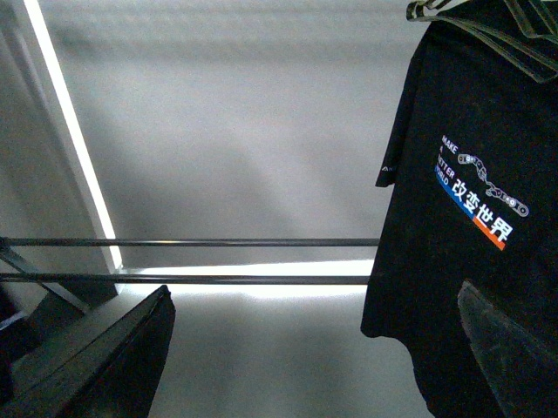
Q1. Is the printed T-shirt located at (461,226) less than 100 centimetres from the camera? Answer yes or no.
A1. yes

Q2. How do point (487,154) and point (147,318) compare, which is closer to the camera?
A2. point (147,318)

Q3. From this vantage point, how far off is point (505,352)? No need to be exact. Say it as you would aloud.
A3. eight centimetres

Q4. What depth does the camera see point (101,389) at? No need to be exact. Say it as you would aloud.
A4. seven centimetres

